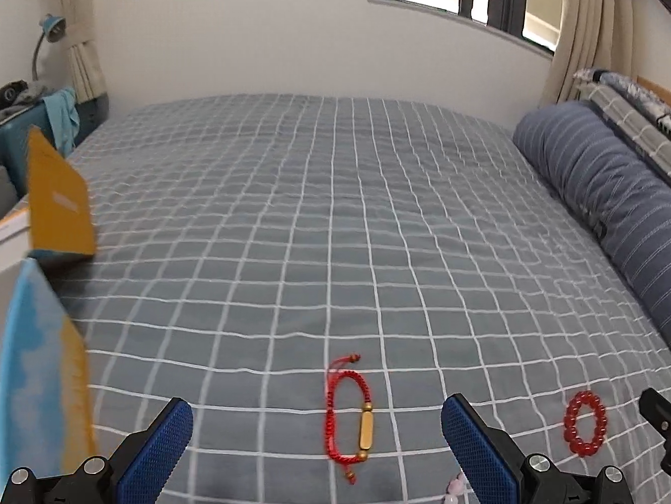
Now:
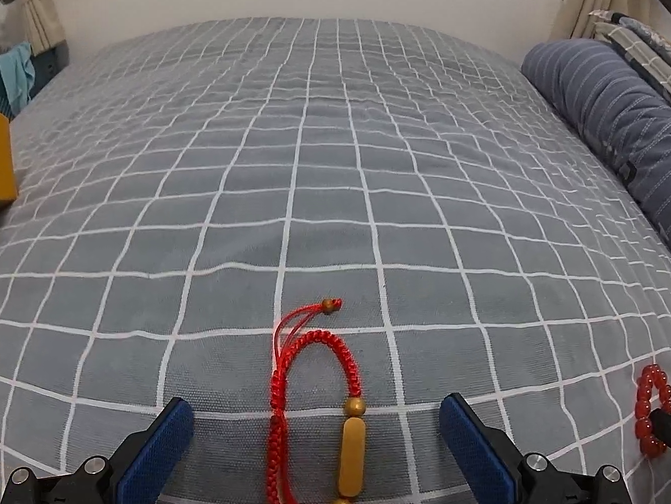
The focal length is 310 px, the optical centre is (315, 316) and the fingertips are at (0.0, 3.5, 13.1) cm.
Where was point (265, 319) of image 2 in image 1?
[320, 364]
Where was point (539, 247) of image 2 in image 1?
[491, 317]
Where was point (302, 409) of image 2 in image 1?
[342, 408]
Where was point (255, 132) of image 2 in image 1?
[298, 232]
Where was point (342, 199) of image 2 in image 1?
[361, 291]
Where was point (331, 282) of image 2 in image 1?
[356, 345]
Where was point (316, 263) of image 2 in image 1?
[347, 334]
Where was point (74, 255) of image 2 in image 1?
[183, 316]
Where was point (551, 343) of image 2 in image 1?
[488, 378]
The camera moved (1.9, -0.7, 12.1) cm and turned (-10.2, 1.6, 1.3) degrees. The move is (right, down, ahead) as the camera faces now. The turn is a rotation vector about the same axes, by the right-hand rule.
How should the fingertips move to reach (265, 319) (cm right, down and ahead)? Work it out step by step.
Match in image 1: (320, 364)
Lens distortion: small
Corrected for the turn = (320, 364) rotated by (10.2, -1.6, -1.3) degrees = (312, 308)
Shift in x = 312 − 265 = 47 px
Pixels from centre = 312 − 315 = -3 px
Depth = (focal length × move right − pixels from centre × move ahead) / shift = (310 × 1.9 − (-3) × 12.1) / 47 = (589 − (-36.3)) / 47 = 625.3 / 47 = 13.3 cm
Right of the camera = (x − centre x) × depth / focal length = (265 − 315) × 13.3 / 310 = -2.1 cm
Down from the camera = (y − centre y) × depth / focal length = (319 − 316) × 13.3 / 310 = 0.1 cm
Offset = (right, down, depth) − fingertips = (-2.1, 0.1, 13.3) − (0.0, 3.5, 13.1) = (-2.1, -3.4, 0.2) cm
Between the fingers? no
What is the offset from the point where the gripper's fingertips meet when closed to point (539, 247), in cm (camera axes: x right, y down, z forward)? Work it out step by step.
Match in image 1: (491, 317)
Lens distortion: too large to triangulate
Estimated depth ≈ 18.2 cm
Right of the camera ≈ 16.7 cm
Down from the camera ≈ -5.1 cm
Offset = (right, down, depth) − fingertips = (16.7, -5.1, 18.2) − (0.0, 3.5, 13.1) = (16.7, -8.6, 5.1) cm
Between the fingers? no
